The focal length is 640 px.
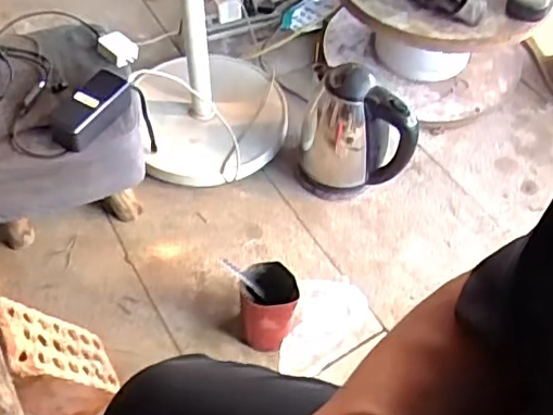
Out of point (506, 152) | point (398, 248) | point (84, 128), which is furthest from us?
point (506, 152)

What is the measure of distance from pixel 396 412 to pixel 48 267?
0.815m

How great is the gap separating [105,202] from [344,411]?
2.541 feet

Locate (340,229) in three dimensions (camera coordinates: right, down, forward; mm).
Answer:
(112, 39, 1139)

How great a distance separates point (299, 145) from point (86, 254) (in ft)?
1.406

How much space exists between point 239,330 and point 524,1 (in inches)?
28.29

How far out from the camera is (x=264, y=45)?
4.522 feet

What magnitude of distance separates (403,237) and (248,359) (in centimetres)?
34.9

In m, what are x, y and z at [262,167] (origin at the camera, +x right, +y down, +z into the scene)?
(-0.026, -0.073, 1.187)

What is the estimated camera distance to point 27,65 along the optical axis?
1.025 metres

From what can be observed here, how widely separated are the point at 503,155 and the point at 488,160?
0.105 ft

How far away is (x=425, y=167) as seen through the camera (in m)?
1.222

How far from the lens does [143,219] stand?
1.122 metres

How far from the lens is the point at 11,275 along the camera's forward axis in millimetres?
1054

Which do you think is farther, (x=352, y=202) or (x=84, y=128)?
(x=352, y=202)

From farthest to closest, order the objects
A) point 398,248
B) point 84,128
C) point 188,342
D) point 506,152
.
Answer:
point 506,152 > point 398,248 > point 188,342 > point 84,128

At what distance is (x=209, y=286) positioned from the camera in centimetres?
106.8

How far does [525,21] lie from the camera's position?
3.637 feet

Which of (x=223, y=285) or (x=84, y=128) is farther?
(x=223, y=285)

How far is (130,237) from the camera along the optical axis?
110.3cm

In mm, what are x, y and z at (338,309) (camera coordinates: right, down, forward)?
(99, 163, 1038)

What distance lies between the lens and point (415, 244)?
1.128 metres

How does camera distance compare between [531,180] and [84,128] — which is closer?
[84,128]
